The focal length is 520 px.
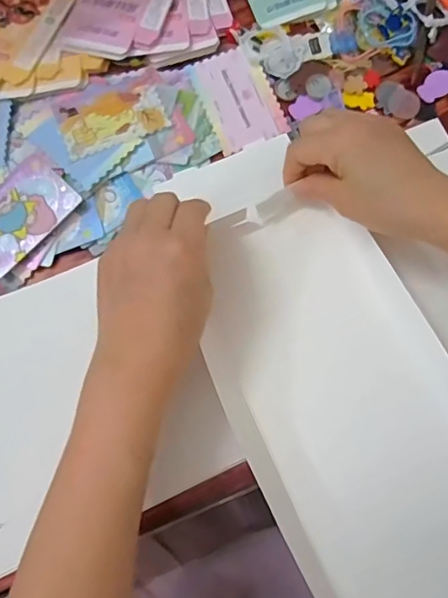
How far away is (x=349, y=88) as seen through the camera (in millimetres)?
437

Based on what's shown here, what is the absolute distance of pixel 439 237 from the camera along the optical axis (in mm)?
326

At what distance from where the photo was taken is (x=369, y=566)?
350mm

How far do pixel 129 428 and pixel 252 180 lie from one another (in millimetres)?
233

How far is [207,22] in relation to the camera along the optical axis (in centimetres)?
46.0

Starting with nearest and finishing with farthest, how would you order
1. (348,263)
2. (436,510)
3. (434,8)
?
(436,510) → (348,263) → (434,8)

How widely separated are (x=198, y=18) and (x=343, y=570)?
458mm

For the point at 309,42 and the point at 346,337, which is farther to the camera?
the point at 309,42

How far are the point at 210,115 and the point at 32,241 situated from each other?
0.177 meters

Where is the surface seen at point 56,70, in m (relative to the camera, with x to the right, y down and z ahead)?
(-0.143, -0.198, 0.457)

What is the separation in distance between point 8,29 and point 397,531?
1.685 feet

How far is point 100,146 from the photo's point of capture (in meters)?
0.436

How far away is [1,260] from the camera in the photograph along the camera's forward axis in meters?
0.424

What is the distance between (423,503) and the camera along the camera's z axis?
1.156 feet

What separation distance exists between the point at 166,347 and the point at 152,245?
0.062 meters

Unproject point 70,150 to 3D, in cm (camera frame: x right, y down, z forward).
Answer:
(-12.4, -12.2, 43.6)

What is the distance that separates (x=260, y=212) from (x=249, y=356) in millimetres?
124

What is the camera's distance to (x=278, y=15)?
1.486 feet

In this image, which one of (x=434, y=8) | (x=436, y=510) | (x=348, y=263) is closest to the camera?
(x=436, y=510)

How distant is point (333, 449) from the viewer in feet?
1.216

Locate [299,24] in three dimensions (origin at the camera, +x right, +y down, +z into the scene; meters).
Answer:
(0.070, -0.253, 0.461)

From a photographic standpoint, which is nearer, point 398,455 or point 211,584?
point 398,455
